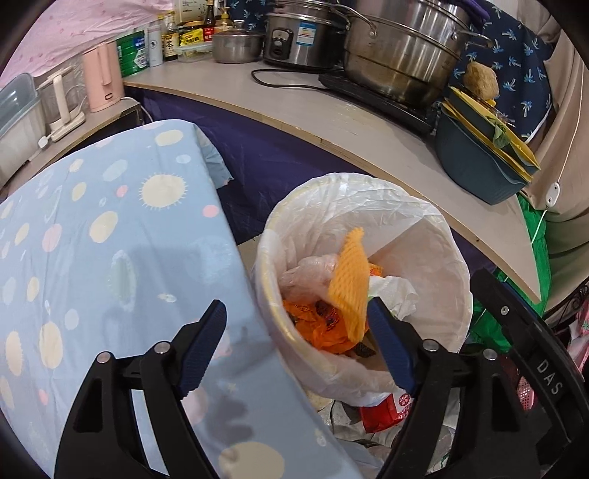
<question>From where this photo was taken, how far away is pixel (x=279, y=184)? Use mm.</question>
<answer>The camera is 539 millimeters from pixel (x=279, y=184).</answer>
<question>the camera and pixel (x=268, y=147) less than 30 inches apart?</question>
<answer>Yes.</answer>
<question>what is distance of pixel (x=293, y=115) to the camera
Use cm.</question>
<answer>Roughly 34.4 centimeters from the viewpoint.</answer>
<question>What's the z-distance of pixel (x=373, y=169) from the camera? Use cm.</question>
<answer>Depth: 29.4 centimeters.</answer>
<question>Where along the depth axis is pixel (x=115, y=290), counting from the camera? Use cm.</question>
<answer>Roughly 17.0 centimeters from the viewpoint.</answer>
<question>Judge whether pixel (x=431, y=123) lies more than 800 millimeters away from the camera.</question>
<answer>No.</answer>
